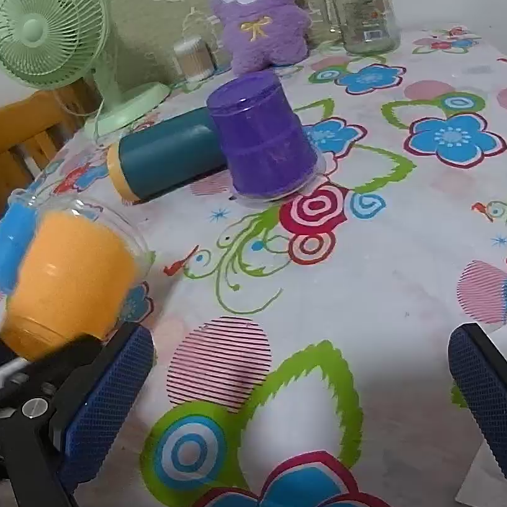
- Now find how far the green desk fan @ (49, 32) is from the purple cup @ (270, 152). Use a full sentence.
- Measured in 3D, the distance from the purple cup @ (270, 152) to the green desk fan @ (49, 32) is 42.6 centimeters.
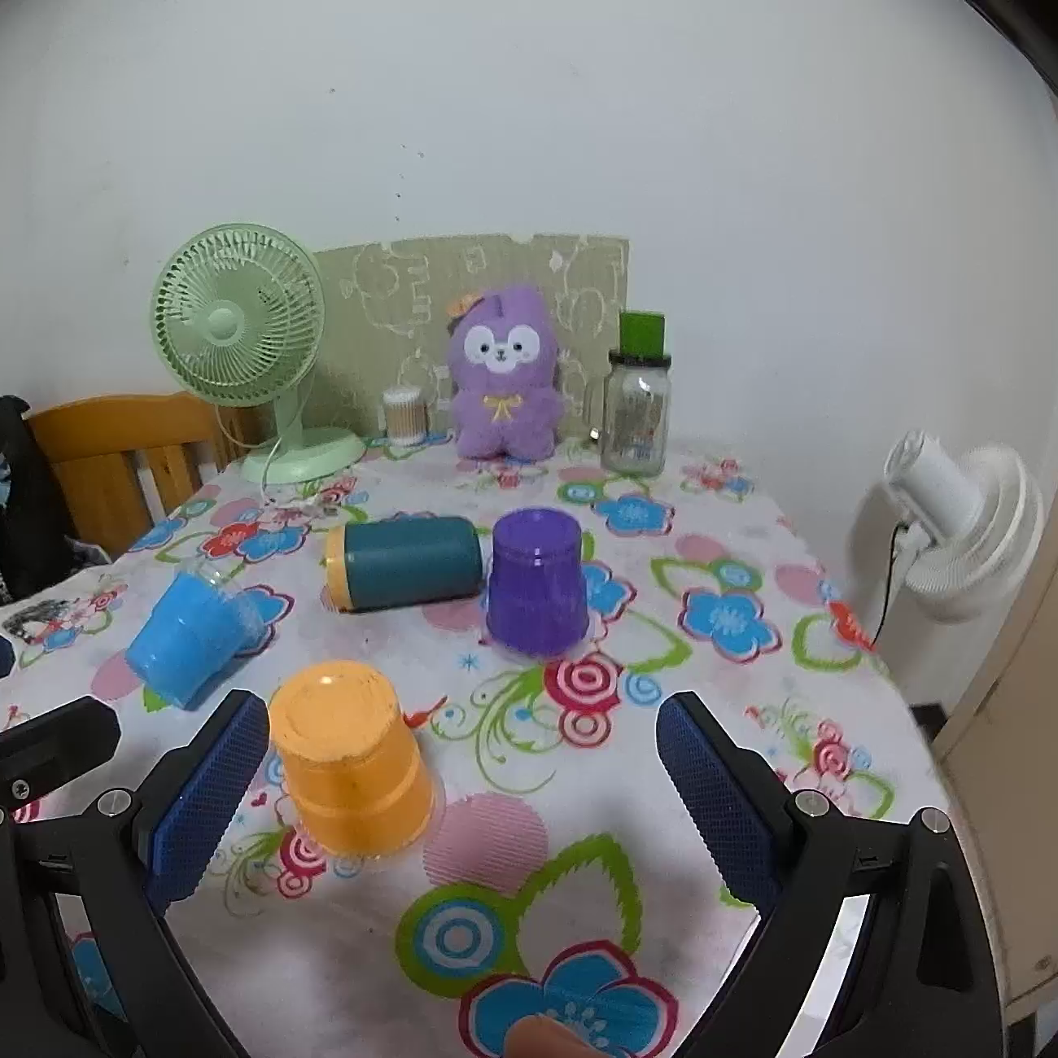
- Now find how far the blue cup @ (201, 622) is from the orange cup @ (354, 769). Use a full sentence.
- Measured in 3D, the distance from the orange cup @ (354, 769) to the blue cup @ (201, 622) is 17.0 centimeters.
